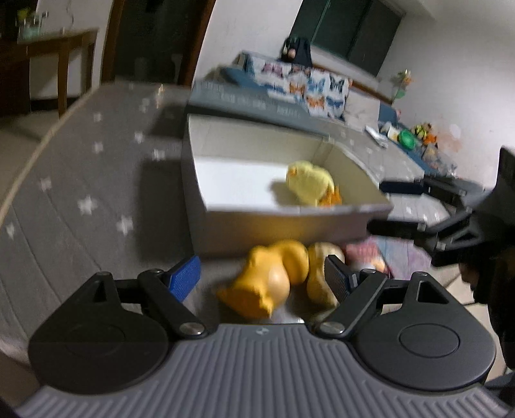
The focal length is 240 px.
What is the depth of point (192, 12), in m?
2.673
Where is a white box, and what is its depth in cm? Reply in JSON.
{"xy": [254, 209], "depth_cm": 21.6}
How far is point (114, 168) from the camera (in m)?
0.301
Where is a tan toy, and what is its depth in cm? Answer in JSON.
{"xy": [319, 292], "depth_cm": 22.3}
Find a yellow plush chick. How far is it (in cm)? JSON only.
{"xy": [310, 182], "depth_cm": 34.0}
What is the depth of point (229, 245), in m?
0.244
